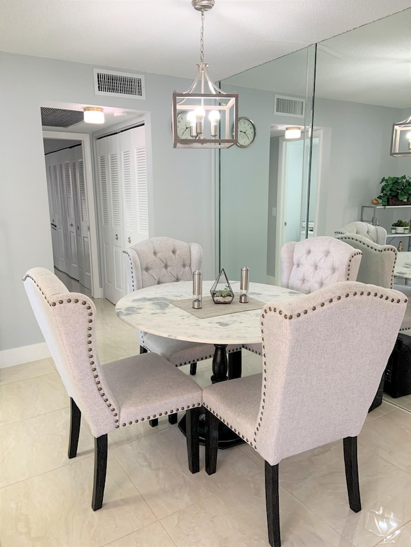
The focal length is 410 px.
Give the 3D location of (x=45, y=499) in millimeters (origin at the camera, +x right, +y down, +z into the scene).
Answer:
(-737, 1043, 1883)

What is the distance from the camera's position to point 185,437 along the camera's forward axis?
235 centimetres

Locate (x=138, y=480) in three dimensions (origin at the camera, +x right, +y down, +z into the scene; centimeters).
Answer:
(-33, 102, 201)

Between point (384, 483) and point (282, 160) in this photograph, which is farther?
point (282, 160)

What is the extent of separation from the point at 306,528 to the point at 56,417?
5.29 ft

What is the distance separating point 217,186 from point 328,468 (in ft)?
9.18

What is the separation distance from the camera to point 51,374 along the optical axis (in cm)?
318

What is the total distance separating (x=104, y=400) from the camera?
1.69 m

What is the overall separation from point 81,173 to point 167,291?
324 centimetres

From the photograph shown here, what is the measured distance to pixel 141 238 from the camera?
4.23 meters

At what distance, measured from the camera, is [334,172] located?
3.02 m

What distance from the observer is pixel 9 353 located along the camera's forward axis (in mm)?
3340

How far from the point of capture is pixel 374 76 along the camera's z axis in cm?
265

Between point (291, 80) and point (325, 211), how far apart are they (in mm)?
1073

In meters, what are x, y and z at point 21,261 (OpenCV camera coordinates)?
(-1.47, -0.10, 3.28)

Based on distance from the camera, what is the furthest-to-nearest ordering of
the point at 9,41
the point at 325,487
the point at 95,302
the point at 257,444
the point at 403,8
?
the point at 95,302 > the point at 9,41 > the point at 403,8 > the point at 325,487 > the point at 257,444

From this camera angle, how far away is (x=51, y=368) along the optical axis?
3301 millimetres

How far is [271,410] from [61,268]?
19.9 ft

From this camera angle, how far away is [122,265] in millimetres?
4652

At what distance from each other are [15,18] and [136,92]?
1.26 m

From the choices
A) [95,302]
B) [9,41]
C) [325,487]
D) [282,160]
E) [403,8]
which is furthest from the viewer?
[95,302]

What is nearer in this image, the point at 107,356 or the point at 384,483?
the point at 384,483

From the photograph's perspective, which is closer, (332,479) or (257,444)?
(257,444)
